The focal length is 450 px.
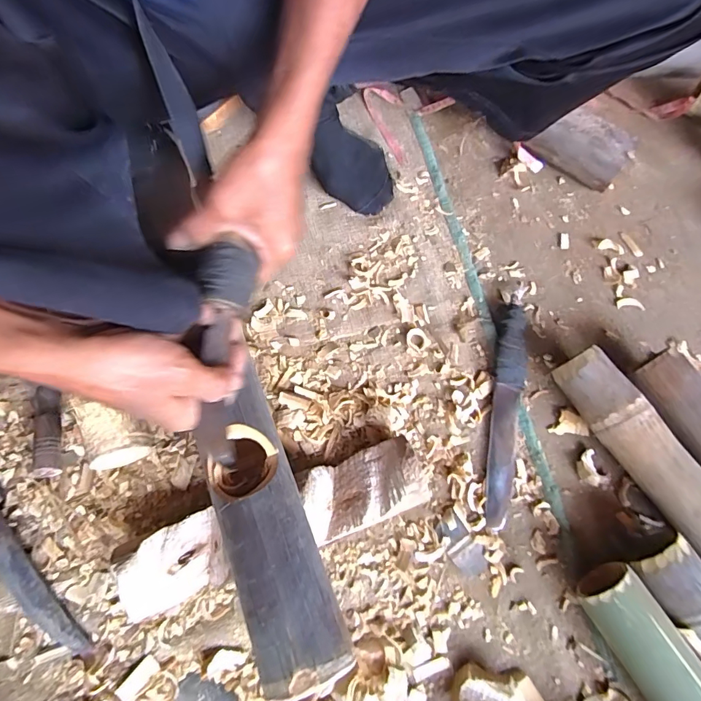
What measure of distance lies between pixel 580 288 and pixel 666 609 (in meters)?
0.352

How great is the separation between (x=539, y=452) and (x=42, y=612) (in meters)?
0.526

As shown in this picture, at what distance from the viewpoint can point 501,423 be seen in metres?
0.501

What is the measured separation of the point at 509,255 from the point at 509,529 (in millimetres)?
340

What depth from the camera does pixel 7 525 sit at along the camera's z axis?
1.474ft

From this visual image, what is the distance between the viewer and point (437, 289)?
1.859 ft

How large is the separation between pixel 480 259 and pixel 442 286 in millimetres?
67

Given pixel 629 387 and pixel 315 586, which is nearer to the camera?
pixel 315 586

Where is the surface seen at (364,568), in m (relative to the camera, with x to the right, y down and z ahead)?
(0.015, 0.221, 0.452)

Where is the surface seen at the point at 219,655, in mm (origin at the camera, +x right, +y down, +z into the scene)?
(-124, 289, 421)

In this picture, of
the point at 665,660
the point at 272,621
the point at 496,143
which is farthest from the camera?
the point at 496,143

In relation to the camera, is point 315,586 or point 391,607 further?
point 391,607

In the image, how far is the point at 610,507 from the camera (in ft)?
1.556

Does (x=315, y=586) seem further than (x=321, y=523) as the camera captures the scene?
No

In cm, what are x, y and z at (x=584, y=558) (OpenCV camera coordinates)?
(23.8, 21.2, 45.5)

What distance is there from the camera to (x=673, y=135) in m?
0.644

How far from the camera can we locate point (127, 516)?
0.465m

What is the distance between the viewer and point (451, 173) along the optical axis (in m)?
0.631

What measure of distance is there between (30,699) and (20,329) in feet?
1.248

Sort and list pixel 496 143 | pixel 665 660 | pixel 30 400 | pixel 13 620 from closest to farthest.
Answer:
1. pixel 665 660
2. pixel 13 620
3. pixel 30 400
4. pixel 496 143

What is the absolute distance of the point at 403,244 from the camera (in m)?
0.584

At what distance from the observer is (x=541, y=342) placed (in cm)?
54.4

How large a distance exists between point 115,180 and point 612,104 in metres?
0.697
